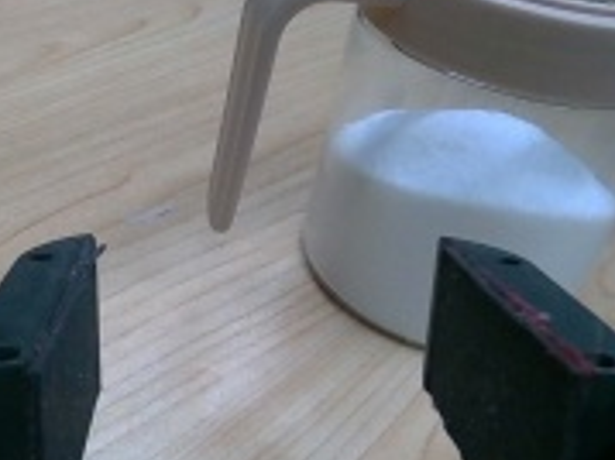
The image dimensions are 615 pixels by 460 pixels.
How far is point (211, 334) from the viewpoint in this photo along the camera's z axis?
192mm

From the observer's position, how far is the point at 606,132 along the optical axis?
6.55 inches

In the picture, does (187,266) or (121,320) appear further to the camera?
(187,266)

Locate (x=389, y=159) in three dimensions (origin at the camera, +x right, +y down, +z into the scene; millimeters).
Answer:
(18, -16, 181)

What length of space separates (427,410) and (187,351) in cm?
6.1

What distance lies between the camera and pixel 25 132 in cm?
24.9

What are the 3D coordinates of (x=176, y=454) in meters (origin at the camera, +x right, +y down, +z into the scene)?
(-0.029, 0.050, 0.161)

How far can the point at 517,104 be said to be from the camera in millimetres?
162

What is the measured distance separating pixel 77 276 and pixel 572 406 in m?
0.056

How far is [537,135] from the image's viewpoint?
0.546 feet

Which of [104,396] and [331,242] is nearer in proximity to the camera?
[104,396]

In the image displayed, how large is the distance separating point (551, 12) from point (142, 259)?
121 mm

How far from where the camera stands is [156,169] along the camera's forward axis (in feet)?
0.806

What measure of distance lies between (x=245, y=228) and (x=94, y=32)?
0.473 feet

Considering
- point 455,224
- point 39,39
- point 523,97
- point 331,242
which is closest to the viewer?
point 523,97

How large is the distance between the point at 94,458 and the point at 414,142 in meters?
0.100

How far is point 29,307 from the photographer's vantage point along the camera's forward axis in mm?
79

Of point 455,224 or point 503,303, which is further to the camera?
point 455,224

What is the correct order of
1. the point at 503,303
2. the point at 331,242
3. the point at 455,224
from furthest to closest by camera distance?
the point at 331,242 > the point at 455,224 > the point at 503,303

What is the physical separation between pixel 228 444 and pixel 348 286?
58mm

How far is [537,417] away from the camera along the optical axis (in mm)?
79

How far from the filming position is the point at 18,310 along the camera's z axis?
0.078 meters

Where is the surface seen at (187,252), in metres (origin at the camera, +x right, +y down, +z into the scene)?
(-0.036, 0.007, 0.216)
